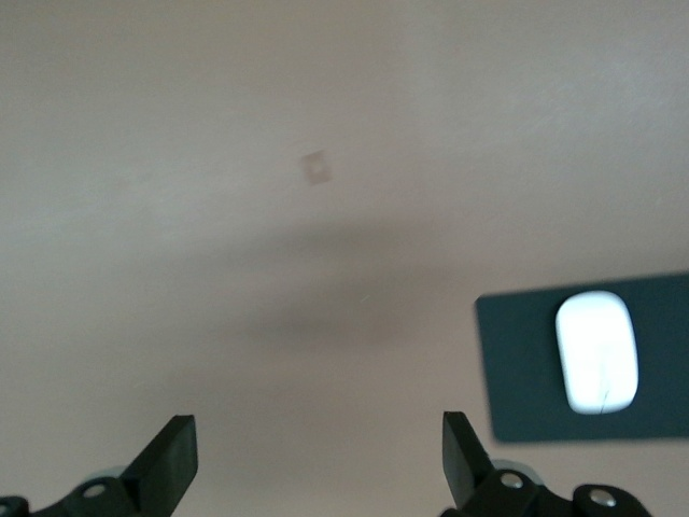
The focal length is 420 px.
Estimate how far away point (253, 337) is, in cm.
45.2
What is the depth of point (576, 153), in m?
0.348
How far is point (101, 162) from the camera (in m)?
0.447
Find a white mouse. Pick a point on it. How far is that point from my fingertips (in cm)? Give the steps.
Where the fingertips would meet: at (321, 421), depth ≈ 16.4 cm
White mouse: at (596, 341), depth ≈ 35.7 cm
Ahead = object depth - fingertip depth = 35.7 - 16.4 = 19.3 cm
Right of the fingertips ≈ 22.5 cm
Down from the fingertips ≈ 0.6 cm
Total distance = √(ahead² + right² + down²) = √(19.3² + 22.5² + 0.6²) = 29.6 cm
